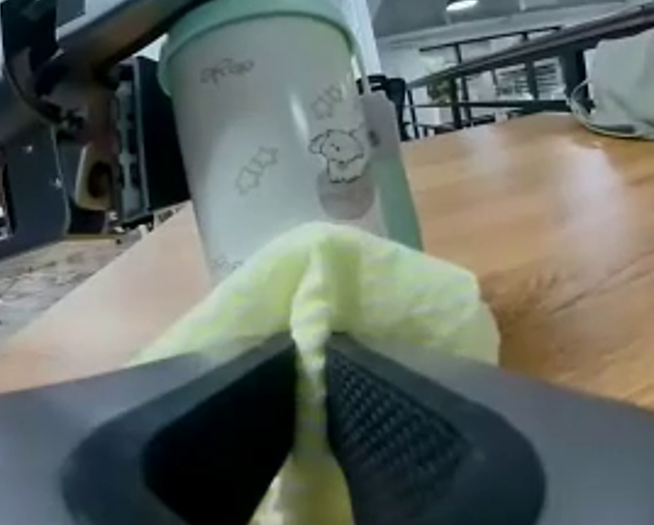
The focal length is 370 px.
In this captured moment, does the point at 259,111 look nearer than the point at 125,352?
Yes

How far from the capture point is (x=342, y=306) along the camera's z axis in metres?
0.119

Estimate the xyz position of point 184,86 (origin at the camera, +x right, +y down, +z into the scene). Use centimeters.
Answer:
(-5.2, -6.1, 11.7)

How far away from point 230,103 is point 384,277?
0.076 m

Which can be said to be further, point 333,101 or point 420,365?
point 333,101

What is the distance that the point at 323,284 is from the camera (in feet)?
0.383

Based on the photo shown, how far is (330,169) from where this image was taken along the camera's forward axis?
0.118m

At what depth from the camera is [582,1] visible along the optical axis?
4.232 m

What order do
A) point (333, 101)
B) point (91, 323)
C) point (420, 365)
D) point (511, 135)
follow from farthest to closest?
point (511, 135) → point (91, 323) → point (333, 101) → point (420, 365)

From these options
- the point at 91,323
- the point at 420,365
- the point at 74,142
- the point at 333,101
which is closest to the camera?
the point at 420,365

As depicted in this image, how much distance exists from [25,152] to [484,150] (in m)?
0.694

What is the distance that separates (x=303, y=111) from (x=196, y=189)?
48 millimetres

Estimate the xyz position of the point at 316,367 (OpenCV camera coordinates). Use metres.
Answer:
(-0.003, 0.031, 0.112)

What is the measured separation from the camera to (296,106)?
11.2cm

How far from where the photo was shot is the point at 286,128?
0.369ft

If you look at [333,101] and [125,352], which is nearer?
[333,101]

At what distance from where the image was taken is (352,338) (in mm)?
112

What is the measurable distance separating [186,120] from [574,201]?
376 millimetres

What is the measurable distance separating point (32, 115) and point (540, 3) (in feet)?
21.755

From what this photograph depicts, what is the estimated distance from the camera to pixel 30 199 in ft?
0.423

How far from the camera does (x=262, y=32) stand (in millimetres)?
106

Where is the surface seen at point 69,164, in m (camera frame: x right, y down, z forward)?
(-0.109, -0.036, 0.133)

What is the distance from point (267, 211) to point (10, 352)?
1.047 feet
